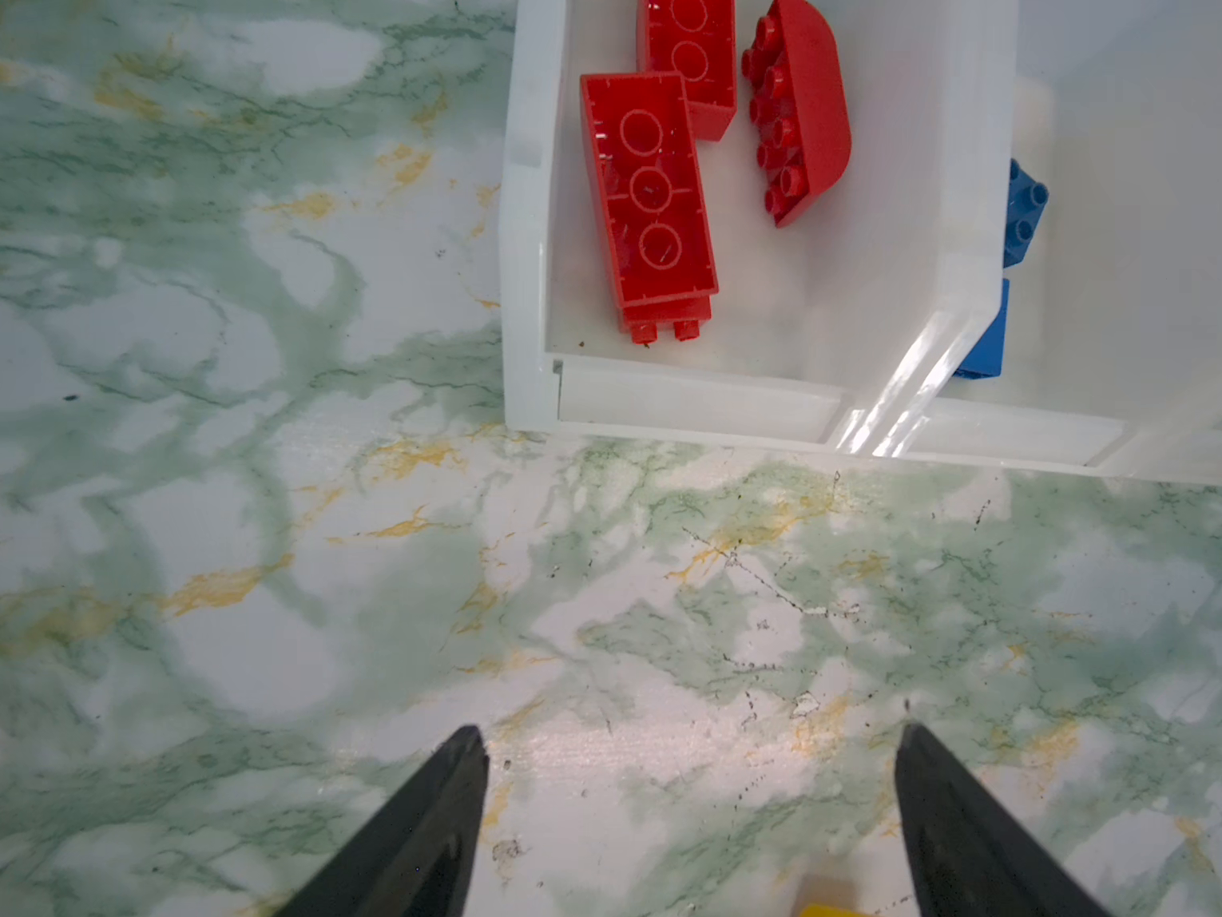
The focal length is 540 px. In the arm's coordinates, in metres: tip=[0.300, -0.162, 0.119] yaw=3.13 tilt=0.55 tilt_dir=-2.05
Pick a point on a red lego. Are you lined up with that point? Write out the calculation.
Red lego: pixel (694, 37)
Going straight down, the gripper lands at: (601, 598)
Gap right in the image ≈ 0.028 m
Gap up in the image ≈ 0.184 m
Image right, in the arm's axes = (cos(yaw), sin(yaw)) = (cos(3.13), sin(3.13)) = (-1.000, 0.012)
Image up, in the arm's axes = (-sin(yaw), cos(yaw)) = (-0.012, -1.000)
Move = gap right * image right + gap up * image up = 0.028 * (-1.000, 0.012) + 0.184 * (-0.012, -1.000) = (-0.030, -0.184) m
New position = tip + move = (0.300, -0.162) + (-0.030, -0.184) = (0.270, -0.346) m
Distance to move = sqrt((-0.030)^2 + (-0.184)^2) = 0.186 m
Lined up (within 0.02 m)? 0.186 >= 0.02, so no
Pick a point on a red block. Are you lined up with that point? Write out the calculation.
Red block: pixel (791, 65)
Going straight down, the gripper lands at: (601, 598)
Gap right in the image ≈ 0.058 m
Gap up in the image ≈ 0.173 m
Image right, in the arm's axes = (cos(yaw), sin(yaw)) = (cos(3.13), sin(3.13)) = (-1.000, 0.012)
Image up, in the arm's axes = (-sin(yaw), cos(yaw)) = (-0.012, -1.000)
Move = gap right * image right + gap up * image up = 0.058 * (-1.000, 0.012) + 0.173 * (-0.012, -1.000) = (-0.060, -0.172) m
New position = tip + move = (0.300, -0.162) + (-0.060, -0.172) = (0.240, -0.334) m
Distance to move = sqrt((-0.060)^2 + (-0.172)^2) = 0.182 m
Lined up (within 0.02 m)? 0.182 >= 0.02, so no
